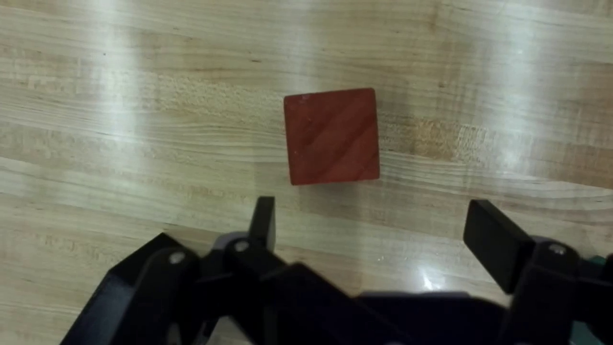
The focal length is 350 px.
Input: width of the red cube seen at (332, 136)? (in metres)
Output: 0.048
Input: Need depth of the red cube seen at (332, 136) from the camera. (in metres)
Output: 0.184
